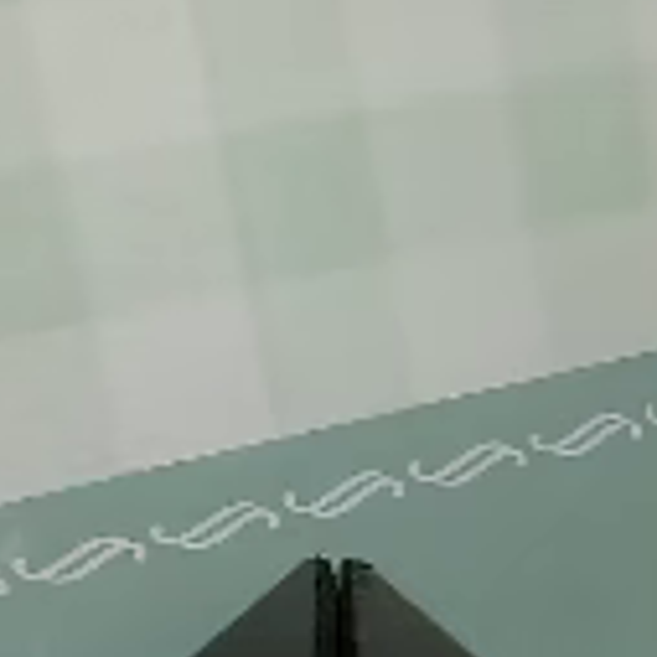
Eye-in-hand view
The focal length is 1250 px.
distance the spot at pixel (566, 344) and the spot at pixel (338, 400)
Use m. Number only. 0.066
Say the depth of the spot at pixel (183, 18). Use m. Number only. 0.316
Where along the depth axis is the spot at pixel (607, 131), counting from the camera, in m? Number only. 0.343
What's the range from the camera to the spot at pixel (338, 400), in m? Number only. 0.326
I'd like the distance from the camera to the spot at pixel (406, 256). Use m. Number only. 0.330
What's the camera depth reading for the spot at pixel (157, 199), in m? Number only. 0.315
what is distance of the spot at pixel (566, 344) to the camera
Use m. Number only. 0.341
